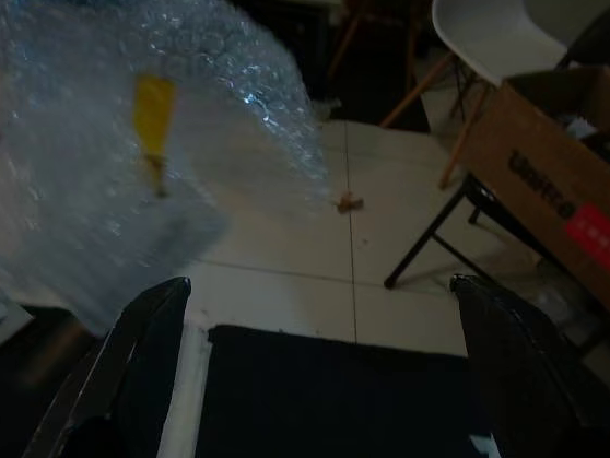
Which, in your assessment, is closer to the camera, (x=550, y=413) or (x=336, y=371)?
(x=550, y=413)

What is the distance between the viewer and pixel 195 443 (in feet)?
2.573

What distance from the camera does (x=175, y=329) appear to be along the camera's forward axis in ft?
0.344

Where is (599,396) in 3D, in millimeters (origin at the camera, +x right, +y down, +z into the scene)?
(44, 25, 68)

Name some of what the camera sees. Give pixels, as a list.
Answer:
- bubble wrap [125, 143]

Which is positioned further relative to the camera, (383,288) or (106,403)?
(383,288)

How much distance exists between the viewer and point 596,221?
2.240 feet

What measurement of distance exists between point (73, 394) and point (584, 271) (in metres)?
0.808

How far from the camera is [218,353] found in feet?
3.024

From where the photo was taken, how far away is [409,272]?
1.235m

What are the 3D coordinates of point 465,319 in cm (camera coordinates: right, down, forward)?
(3.9, 2.2, 10.9)

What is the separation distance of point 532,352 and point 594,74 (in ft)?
3.438

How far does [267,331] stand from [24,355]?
1.619 ft

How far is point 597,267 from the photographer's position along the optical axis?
695mm

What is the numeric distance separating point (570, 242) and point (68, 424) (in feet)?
2.655

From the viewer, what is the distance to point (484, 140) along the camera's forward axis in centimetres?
84.9

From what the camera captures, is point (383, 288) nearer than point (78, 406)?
No

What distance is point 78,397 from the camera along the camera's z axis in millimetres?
66
